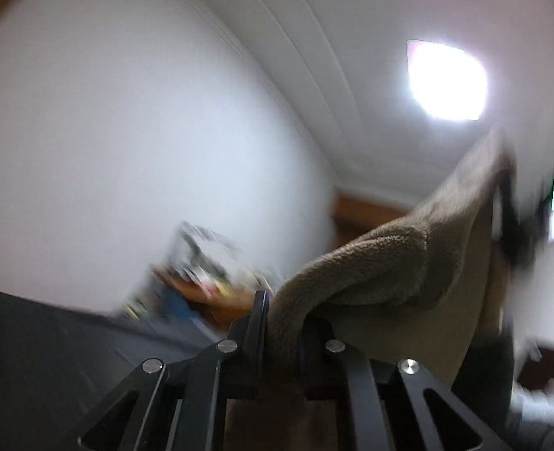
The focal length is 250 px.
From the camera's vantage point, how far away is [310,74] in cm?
215.0

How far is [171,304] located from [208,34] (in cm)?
226.8

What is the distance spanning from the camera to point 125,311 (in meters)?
1.686

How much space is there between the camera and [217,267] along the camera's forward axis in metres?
2.476

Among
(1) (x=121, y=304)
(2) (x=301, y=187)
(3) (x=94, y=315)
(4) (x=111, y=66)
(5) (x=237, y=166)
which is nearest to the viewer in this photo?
(3) (x=94, y=315)

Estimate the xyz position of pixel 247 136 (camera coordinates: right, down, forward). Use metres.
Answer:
(-0.297, -0.899, 2.387)

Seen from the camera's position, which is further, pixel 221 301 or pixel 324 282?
pixel 221 301

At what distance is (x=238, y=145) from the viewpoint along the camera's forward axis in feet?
7.630

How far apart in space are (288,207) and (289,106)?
1.326m

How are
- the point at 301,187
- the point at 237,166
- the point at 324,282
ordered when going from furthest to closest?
1. the point at 301,187
2. the point at 237,166
3. the point at 324,282

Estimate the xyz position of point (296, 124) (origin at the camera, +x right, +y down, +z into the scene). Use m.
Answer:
(0.245, -1.295, 2.977)

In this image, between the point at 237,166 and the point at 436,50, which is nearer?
the point at 436,50

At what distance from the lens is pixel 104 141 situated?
4.247 ft

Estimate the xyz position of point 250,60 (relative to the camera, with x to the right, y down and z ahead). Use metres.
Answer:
(-0.271, -1.667, 2.084)

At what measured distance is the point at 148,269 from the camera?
183.5 centimetres

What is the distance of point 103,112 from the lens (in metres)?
1.216

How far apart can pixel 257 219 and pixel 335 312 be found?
2.766 metres

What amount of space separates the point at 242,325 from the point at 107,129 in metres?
1.779

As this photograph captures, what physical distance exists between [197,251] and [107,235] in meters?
0.893

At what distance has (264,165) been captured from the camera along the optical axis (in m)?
2.721

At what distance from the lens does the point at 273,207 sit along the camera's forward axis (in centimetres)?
305.5

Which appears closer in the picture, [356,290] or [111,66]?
[356,290]

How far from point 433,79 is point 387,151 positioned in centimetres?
151.2
